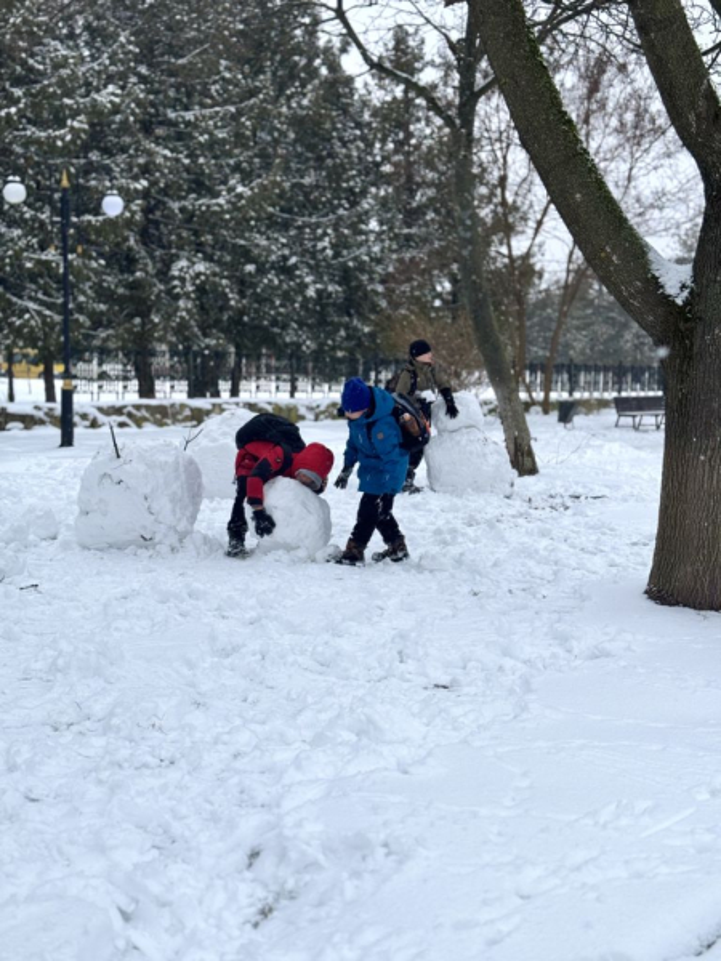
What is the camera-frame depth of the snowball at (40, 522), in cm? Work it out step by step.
Opposite edges: (26, 525), (58, 525)
Real size across the line of sight ≈ 27.6 cm
Size in the image = 58 − 26 = 32 px
Focal length ≈ 990 px
Depth = focal length × real size / size in the image = 990 × 27.6 / 32 = 853.9 cm
